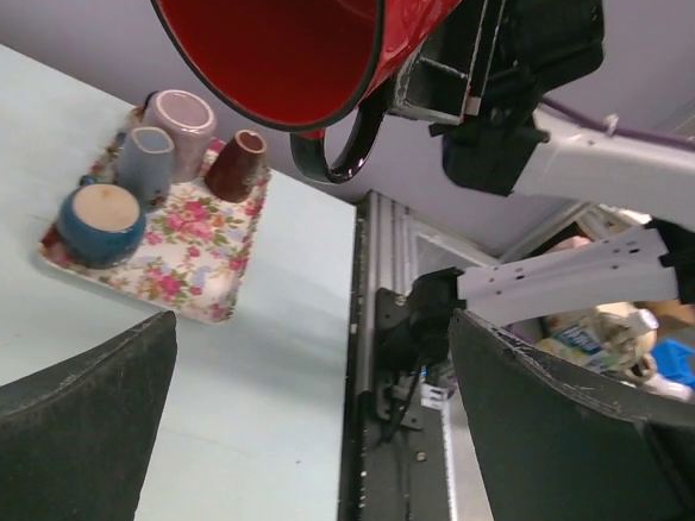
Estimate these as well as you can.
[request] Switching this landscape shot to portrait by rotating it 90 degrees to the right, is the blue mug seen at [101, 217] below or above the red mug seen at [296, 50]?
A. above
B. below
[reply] A
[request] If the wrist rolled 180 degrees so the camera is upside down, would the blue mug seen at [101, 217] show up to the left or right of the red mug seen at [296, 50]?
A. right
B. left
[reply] A
